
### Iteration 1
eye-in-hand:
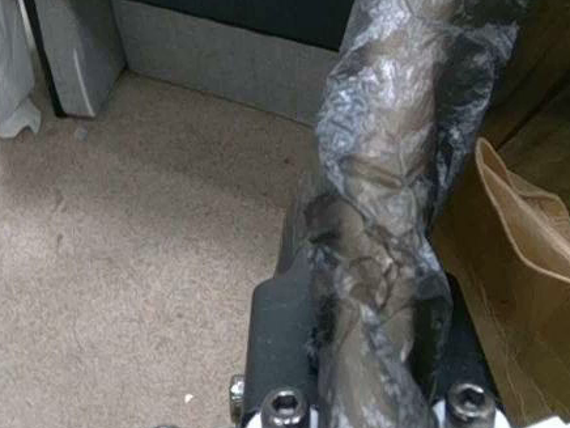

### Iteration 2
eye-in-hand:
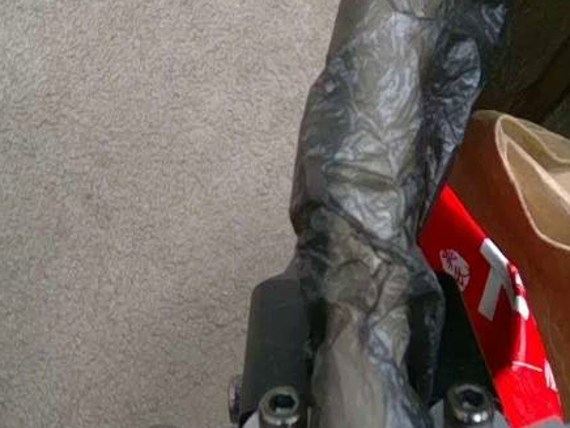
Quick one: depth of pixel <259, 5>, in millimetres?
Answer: about 457 mm
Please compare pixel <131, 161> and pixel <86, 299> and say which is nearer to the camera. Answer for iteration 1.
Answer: pixel <86, 299>
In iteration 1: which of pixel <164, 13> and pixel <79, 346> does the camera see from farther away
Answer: pixel <164, 13>
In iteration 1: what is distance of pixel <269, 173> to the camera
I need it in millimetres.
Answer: about 848 mm
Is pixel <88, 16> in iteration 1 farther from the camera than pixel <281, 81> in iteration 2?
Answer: yes
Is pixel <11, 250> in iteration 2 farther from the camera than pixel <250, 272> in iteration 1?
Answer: no
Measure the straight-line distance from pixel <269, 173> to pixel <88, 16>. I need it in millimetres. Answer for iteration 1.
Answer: about 290 mm
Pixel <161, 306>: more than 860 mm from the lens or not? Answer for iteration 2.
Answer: no
